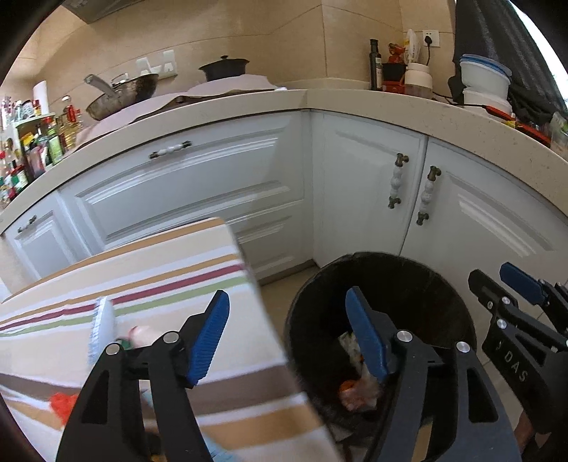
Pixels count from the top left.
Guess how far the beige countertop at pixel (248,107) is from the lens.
0.495 m
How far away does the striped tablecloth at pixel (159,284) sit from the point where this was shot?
0.223 m
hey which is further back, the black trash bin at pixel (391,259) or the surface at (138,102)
The surface at (138,102)
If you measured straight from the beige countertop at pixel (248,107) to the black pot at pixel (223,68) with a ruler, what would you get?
0.321 m
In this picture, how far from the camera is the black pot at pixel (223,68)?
0.591 m
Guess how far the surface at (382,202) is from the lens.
0.462 m
